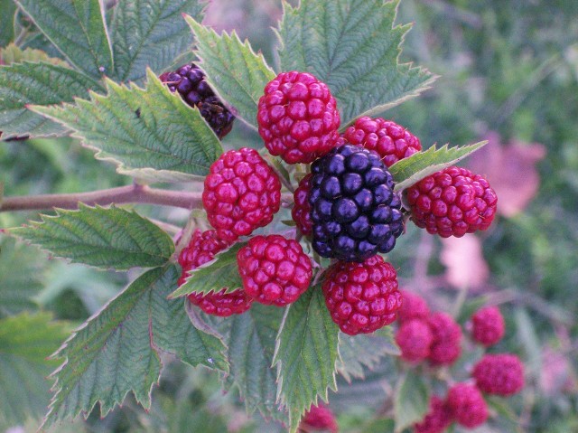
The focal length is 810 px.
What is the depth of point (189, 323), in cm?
19.3
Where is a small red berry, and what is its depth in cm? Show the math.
Position in the image: (240, 193)
Edge pixels: (230, 241), (249, 149)
Size in pixels = sqrt((249 - 230)**2 + (241 - 149)**2) = 94 px
Real size ~ 1.9 cm
Depth = focal length * real size / size in pixels = 810 * 1.9 / 94 = 16.4 cm
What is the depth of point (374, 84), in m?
0.199
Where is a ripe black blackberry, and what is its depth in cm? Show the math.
Position in the image: (353, 205)
Edge pixels: (345, 145), (361, 260)
Size in pixels = sqrt((361 - 345)**2 + (260 - 145)**2) = 116 px
Real size ~ 2.4 cm
Depth = focal length * real size / size in pixels = 810 * 2.4 / 116 = 16.8 cm
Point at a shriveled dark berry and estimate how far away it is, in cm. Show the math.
Position in the image: (200, 97)
Edge pixels: (175, 70), (230, 130)
Size in pixels = sqrt((230 - 175)**2 + (130 - 70)**2) = 81 px
Real size ~ 2.0 cm
Depth = focal length * real size / size in pixels = 810 * 2.0 / 81 = 20.0 cm
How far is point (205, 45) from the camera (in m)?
0.181
